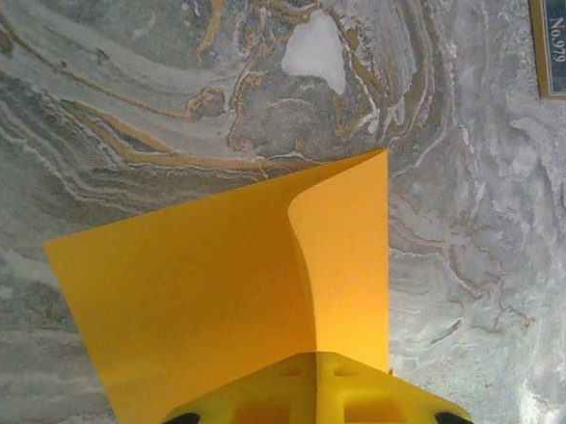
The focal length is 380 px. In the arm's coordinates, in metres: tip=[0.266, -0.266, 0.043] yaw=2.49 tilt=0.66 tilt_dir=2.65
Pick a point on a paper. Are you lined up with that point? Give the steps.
Paper: at (190, 296)
Spot straight below the gripper: (260, 325)
Offset right in the picture: about -0.019 m
Offset up in the picture: about 0.017 m
Picture right, in the arm's axes = (cos(yaw), sin(yaw)) = (cos(2.49), sin(2.49)) = (-0.795, 0.606)
Picture up, in the arm's axes = (-sin(yaw), cos(yaw)) = (-0.606, -0.795)
Move = offset right * picture right + offset up * picture up = -0.019 * (-0.795, 0.606) + 0.017 * (-0.606, -0.795) = (0.005, -0.025) m
New position = tip + move = (0.266, -0.266) + (0.005, -0.025) = (0.271, -0.291) m
Length of the move = sqrt(0.005^2 + (-0.025)^2) = 0.025 m
Lined up (within 0.02 m)? 0.025 >= 0.02, so no
